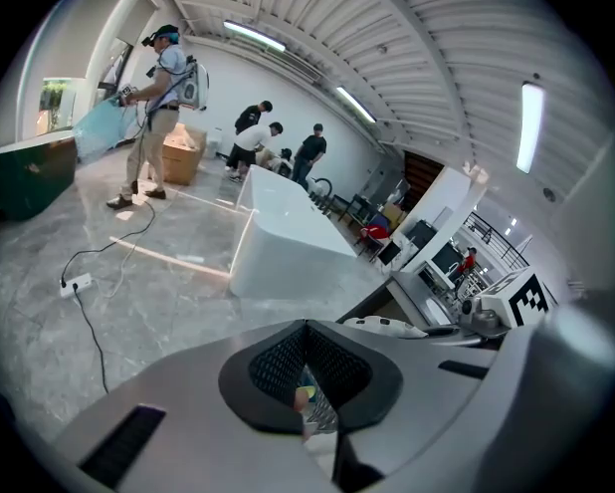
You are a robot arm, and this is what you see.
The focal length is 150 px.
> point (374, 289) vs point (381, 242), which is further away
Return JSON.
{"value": "point (381, 242)"}
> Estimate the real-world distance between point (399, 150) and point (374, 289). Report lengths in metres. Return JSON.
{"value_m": 3.99}
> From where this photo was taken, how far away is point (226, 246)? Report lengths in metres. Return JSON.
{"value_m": 1.25}
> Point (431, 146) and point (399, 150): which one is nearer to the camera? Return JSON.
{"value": "point (431, 146)"}
